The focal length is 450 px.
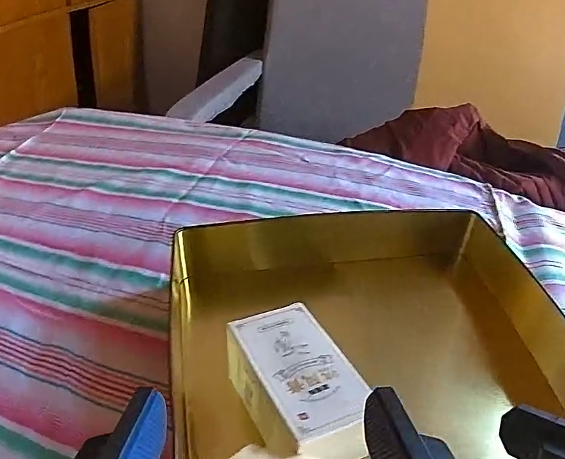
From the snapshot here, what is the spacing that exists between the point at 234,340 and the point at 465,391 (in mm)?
169

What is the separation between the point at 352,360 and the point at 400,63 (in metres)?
0.859

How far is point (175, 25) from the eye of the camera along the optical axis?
134.1cm

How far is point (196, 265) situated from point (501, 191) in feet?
1.362

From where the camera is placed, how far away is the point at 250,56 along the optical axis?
1103 millimetres

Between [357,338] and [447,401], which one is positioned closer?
[447,401]

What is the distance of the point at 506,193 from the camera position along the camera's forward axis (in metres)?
0.545

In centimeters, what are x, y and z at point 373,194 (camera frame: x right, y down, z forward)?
(10.4, -4.0, 50.6)

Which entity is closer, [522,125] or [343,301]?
[343,301]

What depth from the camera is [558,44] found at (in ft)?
2.829

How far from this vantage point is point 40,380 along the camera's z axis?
272 millimetres

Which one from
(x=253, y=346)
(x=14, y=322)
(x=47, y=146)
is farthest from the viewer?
(x=47, y=146)

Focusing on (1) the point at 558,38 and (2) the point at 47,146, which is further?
(1) the point at 558,38

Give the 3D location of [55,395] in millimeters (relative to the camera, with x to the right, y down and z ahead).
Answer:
(-155, 110, 264)

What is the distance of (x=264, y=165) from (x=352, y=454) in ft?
1.273

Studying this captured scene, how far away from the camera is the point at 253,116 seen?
113.7cm

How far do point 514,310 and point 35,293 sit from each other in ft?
1.340

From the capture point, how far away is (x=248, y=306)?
1.139 ft

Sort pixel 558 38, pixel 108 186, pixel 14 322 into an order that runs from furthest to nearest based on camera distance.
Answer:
pixel 558 38 → pixel 108 186 → pixel 14 322

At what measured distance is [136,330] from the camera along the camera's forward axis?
0.322 m

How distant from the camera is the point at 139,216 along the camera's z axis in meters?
0.449

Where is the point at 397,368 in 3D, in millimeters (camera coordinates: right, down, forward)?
(83, 97, 303)

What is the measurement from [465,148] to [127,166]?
509 millimetres
